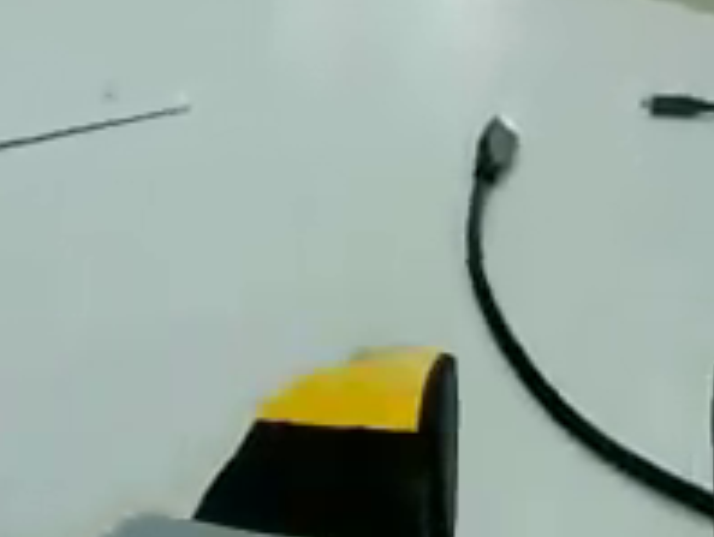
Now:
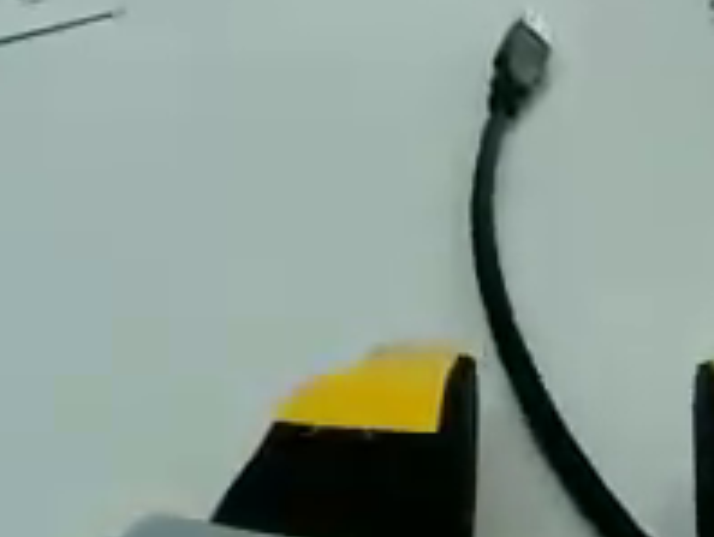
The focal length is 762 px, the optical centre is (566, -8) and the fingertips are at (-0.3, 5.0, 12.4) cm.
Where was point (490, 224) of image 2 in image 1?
[483, 268]
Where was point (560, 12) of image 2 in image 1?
[527, 111]
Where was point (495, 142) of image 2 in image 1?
[481, 204]
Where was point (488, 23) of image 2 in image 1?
[473, 120]
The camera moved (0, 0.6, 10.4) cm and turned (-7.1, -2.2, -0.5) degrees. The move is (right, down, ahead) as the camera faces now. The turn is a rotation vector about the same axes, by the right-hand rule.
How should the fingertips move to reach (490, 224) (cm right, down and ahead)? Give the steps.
Match in image 1: (483, 268)
Lens distortion: too large to triangulate
Estimated depth ≈ 17.4 cm
Right of the camera ≈ -1.8 cm
Down from the camera ≈ 5.5 cm
From the fingertips = (right, down, depth) − fingertips = (-1.8, 5.5, 17.4) − (-0.3, 5.0, 12.4) = (-1.5, 0.5, 5.0) cm
Between the fingers? no
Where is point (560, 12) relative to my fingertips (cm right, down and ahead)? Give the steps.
Match in image 1: (527, 111)
Lens distortion: small
With the camera's turn undone = (527, 111) rotated by (7.1, 2.2, 0.5) degrees = (556, 15)
Parallax in x = 556 − 560 = -4 px, too small to triangulate
Estimated depth ≈ 32.1 cm
Right of the camera = (x − centre x) × depth ÷ focal length = (560 − 566) × 32.1 ÷ 762 = -0.3 cm
Down from the camera = (y − centre y) × depth ÷ focal length = (12 − (-8)) × 32.1 ÷ 762 = 0.8 cm
From the fingertips = (right, down, depth) − fingertips = (-0.3, 0.8, 32.1) − (-0.3, 5.0, 12.4) = (0.0, -4.2, 19.7) cm
Between the fingers? no
